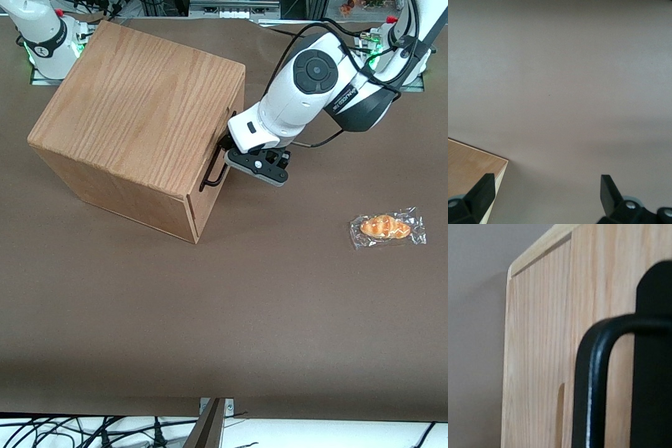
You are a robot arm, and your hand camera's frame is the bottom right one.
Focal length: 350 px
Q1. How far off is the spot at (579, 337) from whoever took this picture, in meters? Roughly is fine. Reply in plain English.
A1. From the lens, the spot at (579, 337) is about 0.20 meters away.

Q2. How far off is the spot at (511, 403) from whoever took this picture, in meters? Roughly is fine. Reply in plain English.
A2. From the lens, the spot at (511, 403) is about 0.33 meters away.

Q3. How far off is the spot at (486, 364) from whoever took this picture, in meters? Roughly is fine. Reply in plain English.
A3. From the lens, the spot at (486, 364) is about 0.36 meters away.

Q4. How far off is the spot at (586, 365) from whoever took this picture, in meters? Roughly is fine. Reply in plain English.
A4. From the lens, the spot at (586, 365) is about 0.12 meters away.

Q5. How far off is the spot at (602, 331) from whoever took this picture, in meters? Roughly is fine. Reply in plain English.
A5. From the lens, the spot at (602, 331) is about 0.12 meters away.

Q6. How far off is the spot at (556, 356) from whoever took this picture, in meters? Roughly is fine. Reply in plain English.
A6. From the lens, the spot at (556, 356) is about 0.23 meters away.

